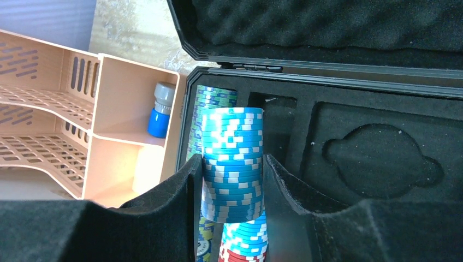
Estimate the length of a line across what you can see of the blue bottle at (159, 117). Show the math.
True size ≈ 6.5 cm
Edge pixels: (155, 137), (166, 83)
Size in pixels = √((166 - 155)² + (137 - 83)²) = 55 px
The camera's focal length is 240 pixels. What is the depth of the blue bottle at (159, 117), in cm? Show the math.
Distance from the camera = focal length × true size / size in pixels = 240 × 6.5 / 55 = 28.4 cm
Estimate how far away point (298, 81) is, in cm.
17.0
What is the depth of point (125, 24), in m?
0.353
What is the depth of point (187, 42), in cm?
20.5
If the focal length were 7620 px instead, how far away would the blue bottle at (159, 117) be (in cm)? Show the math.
Distance from the camera = focal length × true size / size in pixels = 7620 × 6.5 / 55 = 900.5 cm
